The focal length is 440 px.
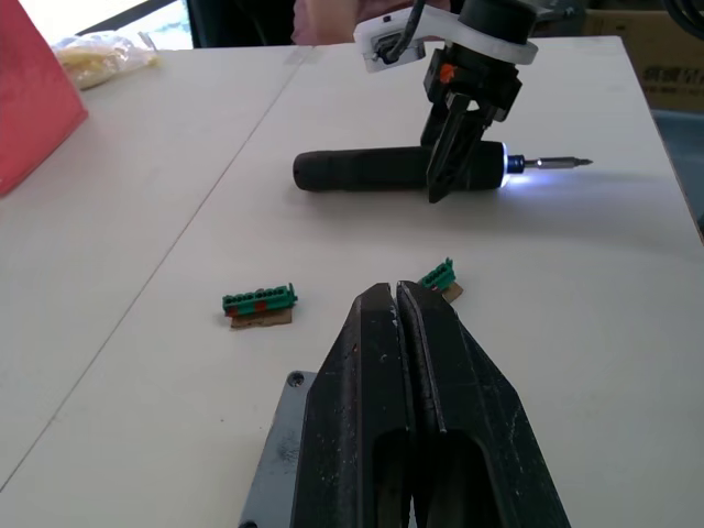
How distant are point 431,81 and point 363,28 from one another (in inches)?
2.40

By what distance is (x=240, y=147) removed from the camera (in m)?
0.474

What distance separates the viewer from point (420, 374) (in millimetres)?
66

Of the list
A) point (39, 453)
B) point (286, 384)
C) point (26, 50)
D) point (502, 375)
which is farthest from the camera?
point (26, 50)

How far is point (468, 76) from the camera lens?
28.9 centimetres

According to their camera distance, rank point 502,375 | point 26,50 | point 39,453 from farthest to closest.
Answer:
point 26,50 → point 39,453 → point 502,375

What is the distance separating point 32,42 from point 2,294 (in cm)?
30.5

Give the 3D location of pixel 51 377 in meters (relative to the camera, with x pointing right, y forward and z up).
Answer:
(-0.204, 0.289, -0.078)

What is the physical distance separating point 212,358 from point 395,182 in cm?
19.5

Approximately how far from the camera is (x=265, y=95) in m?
0.562

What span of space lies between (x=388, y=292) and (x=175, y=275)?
300 millimetres

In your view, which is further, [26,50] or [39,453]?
[26,50]

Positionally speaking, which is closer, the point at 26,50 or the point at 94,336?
the point at 94,336

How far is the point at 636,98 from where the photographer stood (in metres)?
0.440

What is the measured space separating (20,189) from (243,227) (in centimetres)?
28.9

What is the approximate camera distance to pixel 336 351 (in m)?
0.072

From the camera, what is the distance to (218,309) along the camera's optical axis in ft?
1.029

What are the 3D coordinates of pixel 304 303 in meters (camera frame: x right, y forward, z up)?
(-0.034, 0.306, -0.029)

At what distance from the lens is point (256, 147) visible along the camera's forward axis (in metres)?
0.471

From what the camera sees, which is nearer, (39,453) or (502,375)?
(502,375)

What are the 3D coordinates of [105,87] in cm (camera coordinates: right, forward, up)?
(-37.7, 65.2, 26.6)

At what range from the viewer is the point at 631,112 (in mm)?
421
